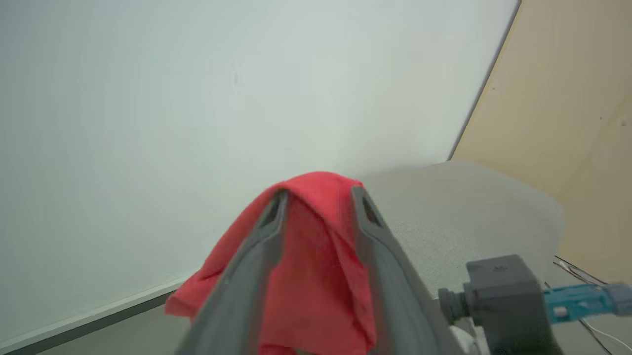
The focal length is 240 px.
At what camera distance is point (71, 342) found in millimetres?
479

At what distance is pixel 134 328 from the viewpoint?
531 mm

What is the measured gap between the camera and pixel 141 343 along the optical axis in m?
0.518

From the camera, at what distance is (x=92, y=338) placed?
1.648 ft

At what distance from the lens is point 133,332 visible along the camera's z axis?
52.7cm

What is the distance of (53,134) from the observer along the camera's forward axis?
314 millimetres

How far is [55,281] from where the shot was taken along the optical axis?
16.32 inches
